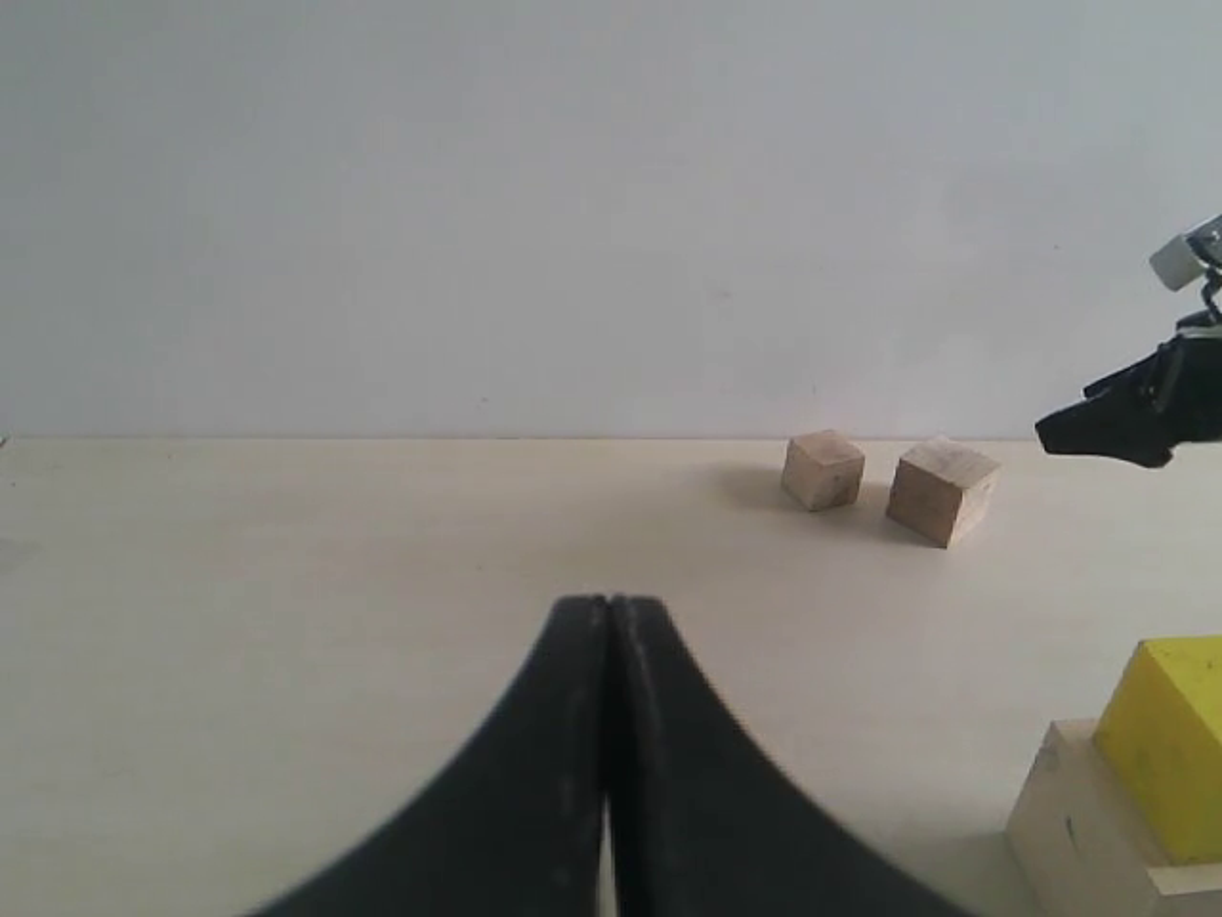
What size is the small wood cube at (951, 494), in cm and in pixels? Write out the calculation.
Physical span: about 6.9 cm
Opposite edges: (897, 468), (985, 511)
Apparent span = sqrt((985 - 897)^2 + (511 - 468)^2) = 98 px
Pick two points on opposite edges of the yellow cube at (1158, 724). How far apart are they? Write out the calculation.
Physical span: about 7.4 cm
Opposite edges: (1158, 640), (1158, 837)
Apparent span = 837 - 640 = 197 px
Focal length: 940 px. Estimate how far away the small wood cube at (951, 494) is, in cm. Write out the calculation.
Depth = focal length * physical span / apparent span = 940 * 6.9 / 98 = 66.2 cm
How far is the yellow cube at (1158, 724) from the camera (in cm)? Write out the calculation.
Depth = focal length * physical span / apparent span = 940 * 7.4 / 197 = 35.3 cm
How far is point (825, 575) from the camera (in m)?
0.608
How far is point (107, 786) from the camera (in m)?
0.453
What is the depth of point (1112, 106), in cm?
62.3
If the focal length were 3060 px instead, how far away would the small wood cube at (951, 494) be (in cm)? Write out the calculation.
Depth = focal length * physical span / apparent span = 3060 * 6.9 / 98 = 215.4 cm
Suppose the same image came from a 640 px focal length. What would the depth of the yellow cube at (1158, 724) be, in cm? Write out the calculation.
Depth = focal length * physical span / apparent span = 640 * 7.4 / 197 = 24.0 cm
